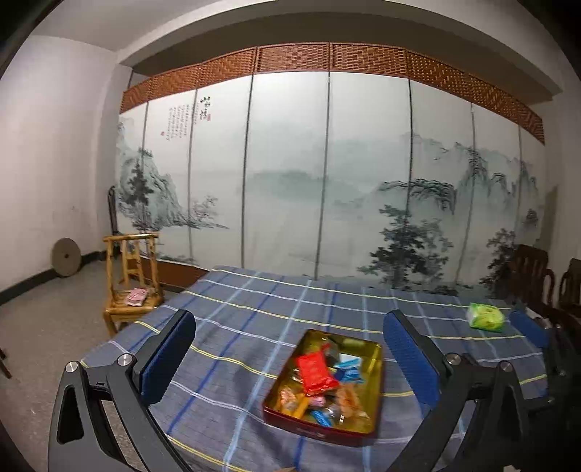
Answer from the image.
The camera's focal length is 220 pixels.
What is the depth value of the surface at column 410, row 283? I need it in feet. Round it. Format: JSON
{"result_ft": 4}
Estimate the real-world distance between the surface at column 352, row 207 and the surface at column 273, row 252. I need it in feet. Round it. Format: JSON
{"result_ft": 2}
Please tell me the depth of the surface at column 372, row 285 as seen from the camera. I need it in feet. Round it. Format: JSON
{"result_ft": 4}
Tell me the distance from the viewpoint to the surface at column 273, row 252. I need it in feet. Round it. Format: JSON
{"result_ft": 5}
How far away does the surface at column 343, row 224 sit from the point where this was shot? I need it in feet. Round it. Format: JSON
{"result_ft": 4}
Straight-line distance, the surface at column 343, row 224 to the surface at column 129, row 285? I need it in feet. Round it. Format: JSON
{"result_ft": 5}
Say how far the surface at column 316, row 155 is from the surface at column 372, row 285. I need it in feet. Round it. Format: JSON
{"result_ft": 3}
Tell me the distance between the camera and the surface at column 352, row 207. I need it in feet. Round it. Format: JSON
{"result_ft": 4}
